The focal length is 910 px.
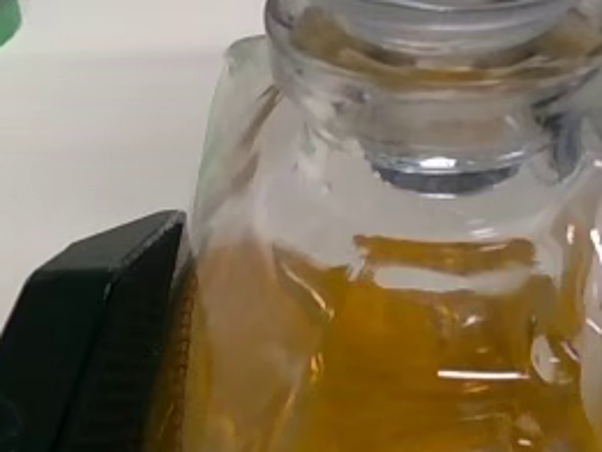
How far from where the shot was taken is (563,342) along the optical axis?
0.075 meters

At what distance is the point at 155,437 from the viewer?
0.075 metres

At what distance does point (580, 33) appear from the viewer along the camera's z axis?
7.0cm

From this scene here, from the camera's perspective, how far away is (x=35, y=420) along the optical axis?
0.064 m

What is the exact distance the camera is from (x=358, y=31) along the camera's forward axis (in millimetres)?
70

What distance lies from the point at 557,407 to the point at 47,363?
1.56 inches

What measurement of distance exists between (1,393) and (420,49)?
0.129 feet

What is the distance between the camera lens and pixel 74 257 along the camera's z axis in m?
0.081

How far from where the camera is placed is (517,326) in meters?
0.076

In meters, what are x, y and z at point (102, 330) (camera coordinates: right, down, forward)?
(-0.015, 0.008, 0.070)

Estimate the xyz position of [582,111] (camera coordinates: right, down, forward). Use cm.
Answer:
(2.4, -1.0, 7.5)

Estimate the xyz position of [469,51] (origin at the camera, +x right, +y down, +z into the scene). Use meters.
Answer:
(0.013, -0.013, 0.068)

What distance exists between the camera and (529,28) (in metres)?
0.068

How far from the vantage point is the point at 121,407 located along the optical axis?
0.232 feet
